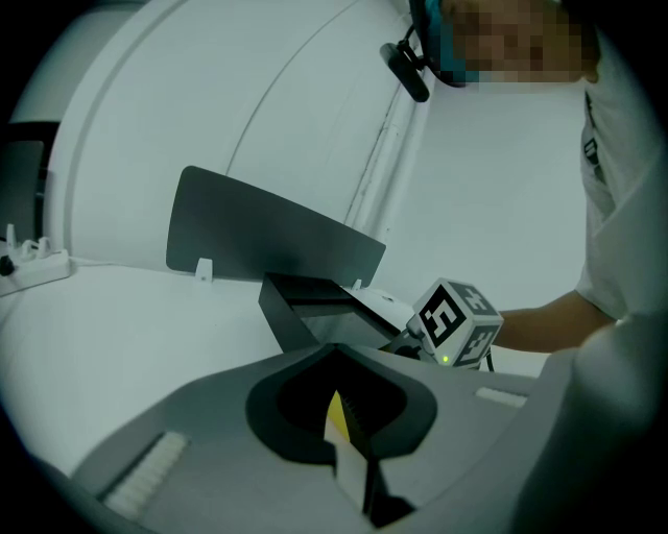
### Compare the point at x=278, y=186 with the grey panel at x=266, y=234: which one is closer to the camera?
grey panel at x=266, y=234

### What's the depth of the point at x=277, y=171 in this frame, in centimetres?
45.3

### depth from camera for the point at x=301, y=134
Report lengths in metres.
0.441

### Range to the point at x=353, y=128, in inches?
21.5

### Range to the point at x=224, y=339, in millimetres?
208

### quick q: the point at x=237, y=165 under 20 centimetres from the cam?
No.

